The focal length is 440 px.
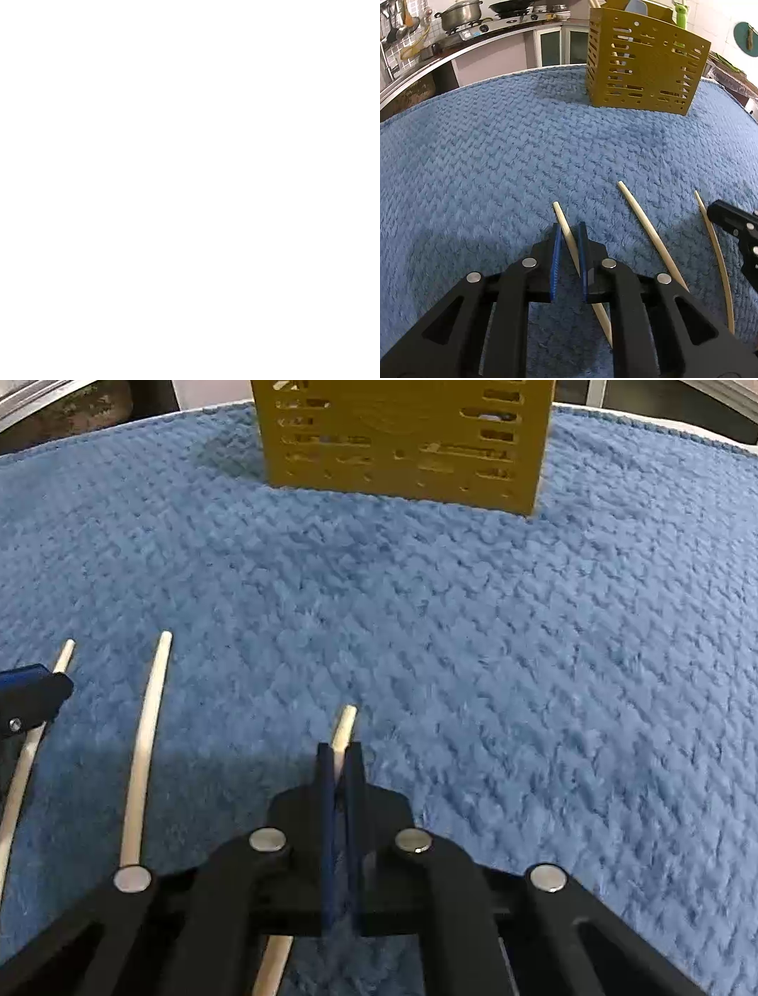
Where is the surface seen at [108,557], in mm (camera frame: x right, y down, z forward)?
(-150, -71, 202)

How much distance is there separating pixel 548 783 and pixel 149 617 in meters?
0.175

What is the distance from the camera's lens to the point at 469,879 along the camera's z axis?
0.243 ft

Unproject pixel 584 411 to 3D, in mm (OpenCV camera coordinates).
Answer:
(191, -237, 300)

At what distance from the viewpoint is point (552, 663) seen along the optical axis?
15.8 centimetres

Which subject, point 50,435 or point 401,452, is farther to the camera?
point 50,435

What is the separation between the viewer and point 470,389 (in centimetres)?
16.2

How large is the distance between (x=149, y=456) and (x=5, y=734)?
10.36 inches

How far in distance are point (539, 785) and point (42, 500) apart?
0.391m

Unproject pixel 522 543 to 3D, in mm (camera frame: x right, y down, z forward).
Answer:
(72, -68, 197)

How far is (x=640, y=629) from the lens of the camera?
0.545ft

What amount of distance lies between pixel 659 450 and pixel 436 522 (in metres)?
0.247

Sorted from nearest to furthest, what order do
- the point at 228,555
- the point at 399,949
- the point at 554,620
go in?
1. the point at 399,949
2. the point at 554,620
3. the point at 228,555

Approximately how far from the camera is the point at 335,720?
0.482ft

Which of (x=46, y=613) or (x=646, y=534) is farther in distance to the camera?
(x=646, y=534)

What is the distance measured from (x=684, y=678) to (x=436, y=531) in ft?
0.446

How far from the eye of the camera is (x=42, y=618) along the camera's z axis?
6.95 inches

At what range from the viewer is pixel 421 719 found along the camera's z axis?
0.480 feet

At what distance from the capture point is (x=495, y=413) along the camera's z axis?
170mm

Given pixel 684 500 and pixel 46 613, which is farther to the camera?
pixel 684 500

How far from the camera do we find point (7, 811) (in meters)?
0.117

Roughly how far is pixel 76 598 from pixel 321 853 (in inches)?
7.66

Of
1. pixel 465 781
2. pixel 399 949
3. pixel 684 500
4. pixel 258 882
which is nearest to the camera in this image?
pixel 258 882
